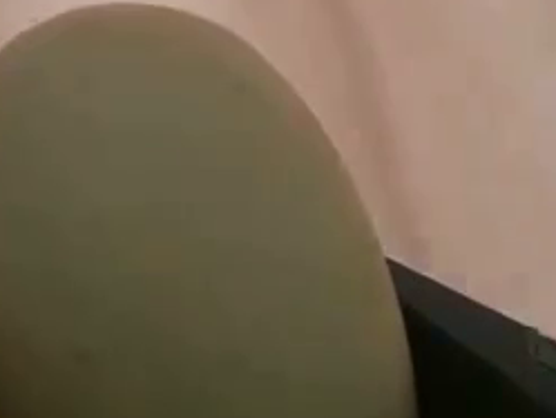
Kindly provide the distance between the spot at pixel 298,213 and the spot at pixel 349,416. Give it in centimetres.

1.9 cm

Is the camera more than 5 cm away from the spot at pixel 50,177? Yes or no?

Yes

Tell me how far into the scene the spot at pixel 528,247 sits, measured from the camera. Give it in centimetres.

23.6 cm

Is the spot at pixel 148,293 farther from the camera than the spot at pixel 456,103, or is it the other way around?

The spot at pixel 456,103

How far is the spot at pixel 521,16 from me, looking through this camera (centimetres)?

26.2 cm

